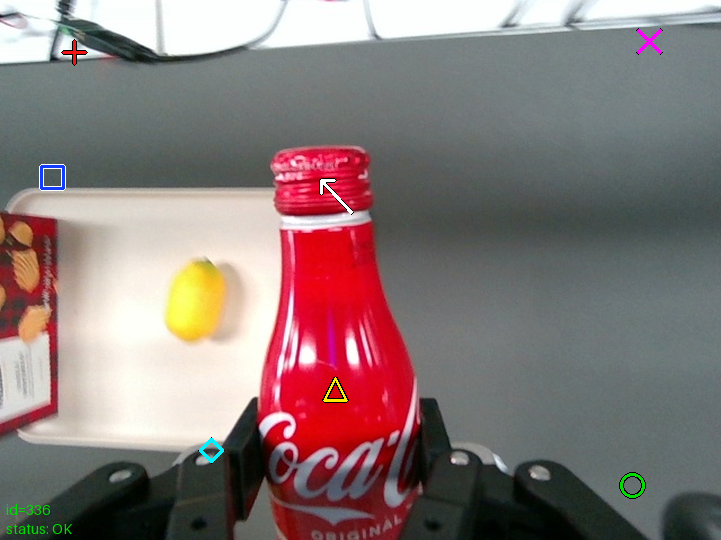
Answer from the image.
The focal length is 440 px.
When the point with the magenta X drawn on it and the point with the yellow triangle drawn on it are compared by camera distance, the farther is the point with the magenta X drawn on it.
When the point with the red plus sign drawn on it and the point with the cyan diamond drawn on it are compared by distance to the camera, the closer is the point with the cyan diamond drawn on it.
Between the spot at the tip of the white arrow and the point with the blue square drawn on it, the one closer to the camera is the spot at the tip of the white arrow.
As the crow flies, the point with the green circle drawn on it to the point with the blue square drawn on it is 26 inches.
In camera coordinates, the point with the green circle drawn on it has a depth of 16 inches.
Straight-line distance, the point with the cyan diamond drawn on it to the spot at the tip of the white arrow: 3 inches.
